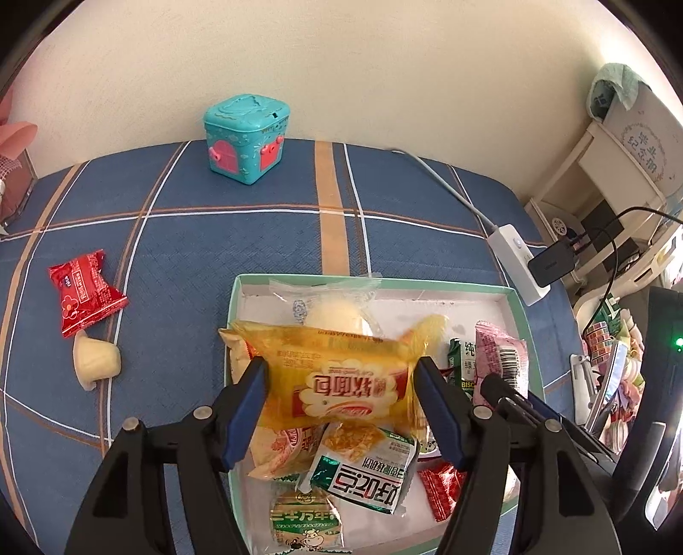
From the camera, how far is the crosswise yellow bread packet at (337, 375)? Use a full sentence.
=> The camera is 10.5 cm from the crosswise yellow bread packet at (337, 375).
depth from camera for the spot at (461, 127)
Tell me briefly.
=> 33.3 cm or so.
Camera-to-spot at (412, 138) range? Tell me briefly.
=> Close to 35.3 cm.
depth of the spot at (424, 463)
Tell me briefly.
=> Estimated at 17.5 cm.
